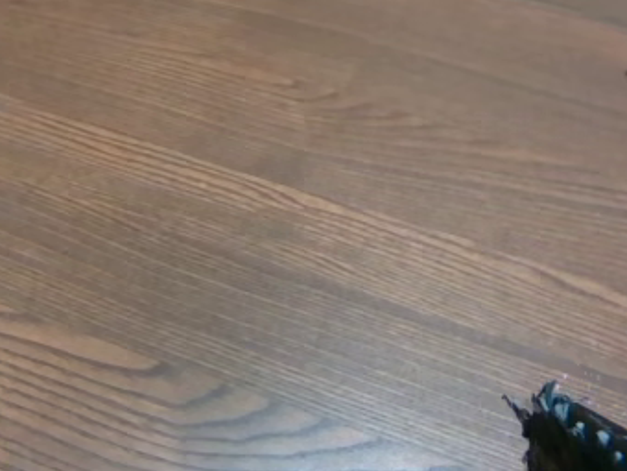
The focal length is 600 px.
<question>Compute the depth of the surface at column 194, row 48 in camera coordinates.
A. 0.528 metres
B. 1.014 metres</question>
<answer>A.</answer>
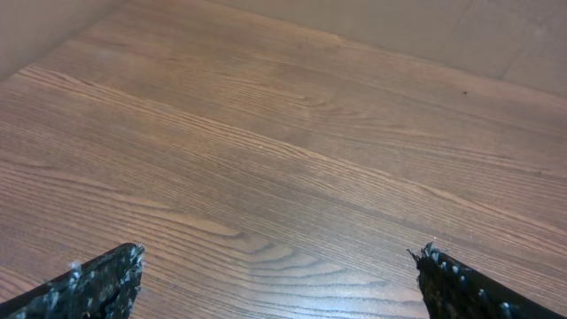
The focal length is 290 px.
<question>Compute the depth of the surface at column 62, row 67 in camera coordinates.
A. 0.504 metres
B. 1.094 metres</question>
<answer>A.</answer>
